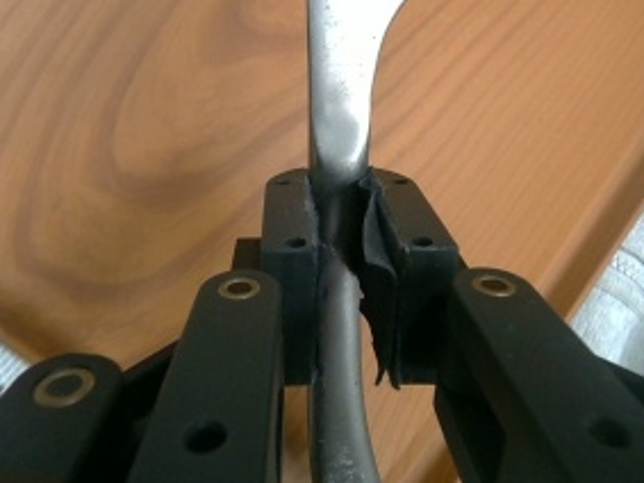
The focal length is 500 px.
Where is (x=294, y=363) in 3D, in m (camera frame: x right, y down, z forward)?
(-0.005, 0.021, 0.084)

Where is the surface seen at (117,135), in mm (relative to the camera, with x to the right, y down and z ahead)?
(-55, -28, 129)

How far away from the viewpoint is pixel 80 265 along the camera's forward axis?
127 millimetres

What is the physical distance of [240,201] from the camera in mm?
143

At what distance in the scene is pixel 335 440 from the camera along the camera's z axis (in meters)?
0.118

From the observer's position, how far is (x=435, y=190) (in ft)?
0.555

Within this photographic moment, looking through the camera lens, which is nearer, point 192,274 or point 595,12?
point 192,274

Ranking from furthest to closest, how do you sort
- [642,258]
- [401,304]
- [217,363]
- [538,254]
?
1. [642,258]
2. [538,254]
3. [401,304]
4. [217,363]

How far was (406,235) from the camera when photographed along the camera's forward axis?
0.083 meters

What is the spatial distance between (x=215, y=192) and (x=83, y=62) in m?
0.048

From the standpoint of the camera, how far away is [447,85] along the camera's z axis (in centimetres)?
17.0

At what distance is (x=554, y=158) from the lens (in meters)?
0.189

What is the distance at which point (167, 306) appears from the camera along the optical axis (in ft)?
0.447

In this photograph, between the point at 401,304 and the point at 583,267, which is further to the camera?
the point at 583,267

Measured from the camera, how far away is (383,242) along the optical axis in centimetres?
9.0

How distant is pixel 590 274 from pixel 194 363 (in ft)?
0.566

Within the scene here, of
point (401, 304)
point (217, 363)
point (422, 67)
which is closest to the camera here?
point (217, 363)

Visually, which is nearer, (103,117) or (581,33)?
(103,117)

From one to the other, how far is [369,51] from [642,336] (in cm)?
21.4

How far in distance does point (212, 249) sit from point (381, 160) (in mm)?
61

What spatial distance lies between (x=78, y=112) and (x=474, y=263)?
13.4 centimetres

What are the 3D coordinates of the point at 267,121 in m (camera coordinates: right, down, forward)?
(-0.016, -0.036, 0.146)

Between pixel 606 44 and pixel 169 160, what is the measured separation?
17.7cm
